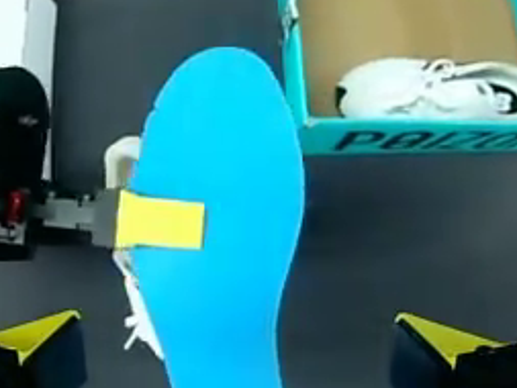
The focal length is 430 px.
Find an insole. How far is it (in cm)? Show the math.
Position in the image: (221, 148)
Opposite edges: (135, 271), (287, 271)
Size in pixels = 287 - 135 = 152 px
Physical size: about 7.4 cm
Depth = focal length * physical size / size in pixels = 430 * 7.4 / 152 = 20.9 cm
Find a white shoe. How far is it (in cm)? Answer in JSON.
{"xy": [389, 86], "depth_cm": 50.4}
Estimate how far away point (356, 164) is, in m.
0.561
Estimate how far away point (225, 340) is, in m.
0.201
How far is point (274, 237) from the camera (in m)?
0.204
